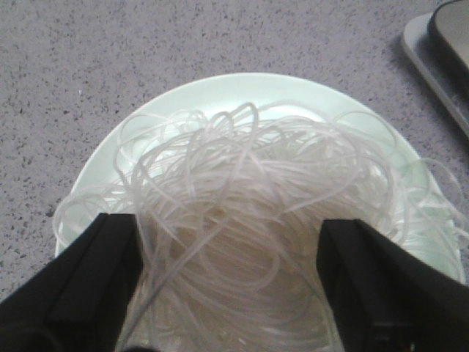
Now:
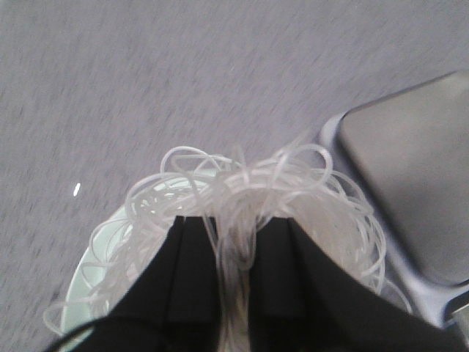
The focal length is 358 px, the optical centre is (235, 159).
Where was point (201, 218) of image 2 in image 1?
on the gripper
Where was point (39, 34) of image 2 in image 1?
out of view
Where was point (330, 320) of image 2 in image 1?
on the gripper
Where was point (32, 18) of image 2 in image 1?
out of view
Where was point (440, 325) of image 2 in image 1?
out of view
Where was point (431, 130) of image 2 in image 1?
out of view
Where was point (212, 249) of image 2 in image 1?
on the gripper
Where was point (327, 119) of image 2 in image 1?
[403, 25]
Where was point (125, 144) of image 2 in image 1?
[142, 46]
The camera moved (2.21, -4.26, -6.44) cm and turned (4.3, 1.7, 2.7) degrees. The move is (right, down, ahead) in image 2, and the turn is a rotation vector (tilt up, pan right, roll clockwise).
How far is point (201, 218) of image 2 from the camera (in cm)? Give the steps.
In image 1: it moves with the camera, so can't triangulate
Depth ≈ 11.6 cm
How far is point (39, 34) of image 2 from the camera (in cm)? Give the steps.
In image 1: out of view, so can't triangulate
Depth ≈ 38.9 cm
